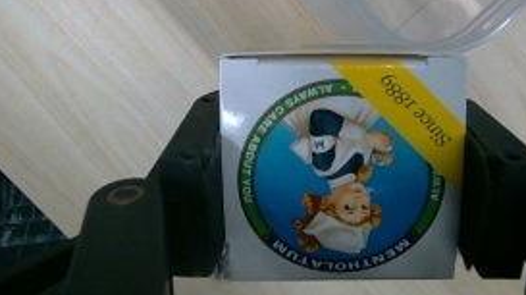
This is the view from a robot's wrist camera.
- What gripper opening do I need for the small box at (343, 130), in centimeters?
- About 4.3 centimeters
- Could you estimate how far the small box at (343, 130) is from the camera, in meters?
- About 0.074 meters
